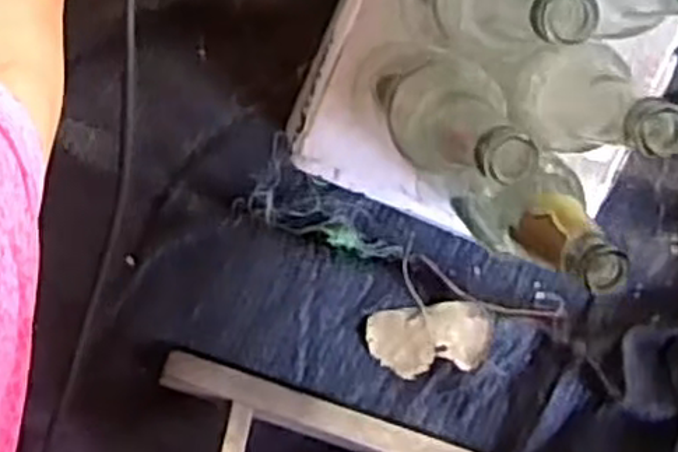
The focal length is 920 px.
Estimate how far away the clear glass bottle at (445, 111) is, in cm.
54.2
